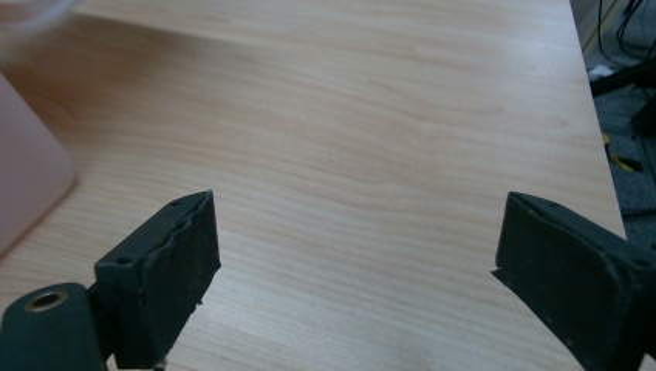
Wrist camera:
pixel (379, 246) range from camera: 17.8 centimetres
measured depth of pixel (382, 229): 18.4 centimetres
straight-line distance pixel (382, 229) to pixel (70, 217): 17.8 centimetres
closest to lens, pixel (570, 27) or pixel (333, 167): pixel (333, 167)
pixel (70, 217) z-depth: 19.1 centimetres
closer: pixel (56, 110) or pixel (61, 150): pixel (61, 150)
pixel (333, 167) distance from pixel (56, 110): 21.6 centimetres
